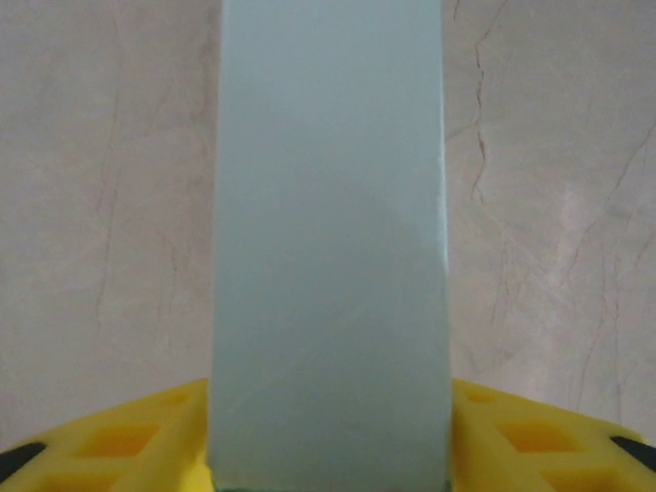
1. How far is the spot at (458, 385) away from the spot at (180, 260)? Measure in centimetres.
approx. 13.0 centimeters
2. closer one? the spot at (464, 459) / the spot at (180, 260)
the spot at (464, 459)
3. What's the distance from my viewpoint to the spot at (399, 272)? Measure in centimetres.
approx. 6.8 centimeters
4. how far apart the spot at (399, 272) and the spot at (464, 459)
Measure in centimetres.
approx. 3.5 centimeters
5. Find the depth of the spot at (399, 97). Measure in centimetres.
approx. 7.0 centimeters
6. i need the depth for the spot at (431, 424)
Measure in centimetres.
approx. 6.6 centimeters
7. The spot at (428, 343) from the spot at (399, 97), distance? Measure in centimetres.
approx. 4.2 centimeters
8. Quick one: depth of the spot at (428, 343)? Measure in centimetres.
approx. 6.7 centimeters
